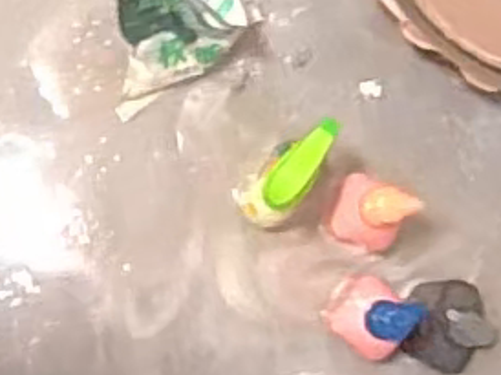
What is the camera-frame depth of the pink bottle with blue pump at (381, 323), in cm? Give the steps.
Edges: (338, 284), (407, 339)
Real size parallel to the image plane ≈ 8.6 cm
Size in the image = sqrt((407 - 338)^2 + (339 - 284)^2) = 88 px
Focal length ≈ 1020 px
Distance from the camera = focal length * real size / size in the image = 1020 * 8.6 / 88 = 99.7 cm
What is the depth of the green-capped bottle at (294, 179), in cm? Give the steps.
Edges: (245, 218), (340, 123)
Real size parallel to the image plane ≈ 13.1 cm
Size in the image = sqrt((340 - 245)^2 + (218 - 123)^2) = 134 px
Distance from the camera = focal length * real size / size in the image = 1020 * 13.1 / 134 = 99.7 cm
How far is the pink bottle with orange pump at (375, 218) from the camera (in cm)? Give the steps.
Edges: (344, 178), (422, 210)
Real size parallel to the image plane ≈ 8.4 cm
Size in the image = sqrt((422 - 344)^2 + (210 - 178)^2) = 84 px
Distance from the camera = focal length * real size / size in the image = 1020 * 8.4 / 84 = 102.0 cm
